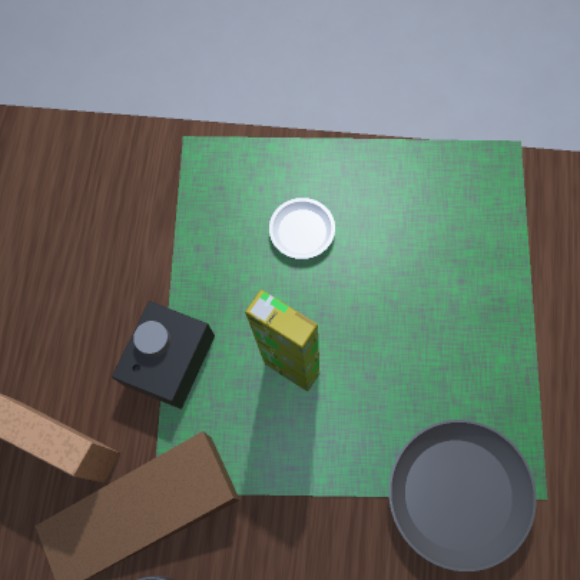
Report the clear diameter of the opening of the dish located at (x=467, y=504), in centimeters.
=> 12.4
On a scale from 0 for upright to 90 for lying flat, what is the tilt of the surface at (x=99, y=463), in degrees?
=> 0
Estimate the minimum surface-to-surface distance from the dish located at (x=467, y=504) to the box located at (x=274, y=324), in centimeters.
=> 10.1
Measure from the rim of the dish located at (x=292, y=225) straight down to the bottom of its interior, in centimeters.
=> 0.9
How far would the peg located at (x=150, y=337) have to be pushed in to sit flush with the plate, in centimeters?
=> 1.4
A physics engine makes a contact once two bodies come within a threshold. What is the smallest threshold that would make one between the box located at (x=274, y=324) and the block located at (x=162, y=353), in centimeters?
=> 5.6
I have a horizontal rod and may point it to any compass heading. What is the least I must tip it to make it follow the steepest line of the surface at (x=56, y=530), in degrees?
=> 15
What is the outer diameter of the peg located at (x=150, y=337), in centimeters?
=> 3.0
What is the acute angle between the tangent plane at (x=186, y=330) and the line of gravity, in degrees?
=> 90
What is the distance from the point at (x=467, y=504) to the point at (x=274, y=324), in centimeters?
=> 26.2
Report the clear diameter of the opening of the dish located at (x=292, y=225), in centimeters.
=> 5.9
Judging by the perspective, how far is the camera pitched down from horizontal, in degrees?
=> 71
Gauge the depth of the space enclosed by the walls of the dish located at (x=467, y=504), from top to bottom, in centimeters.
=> 1.8
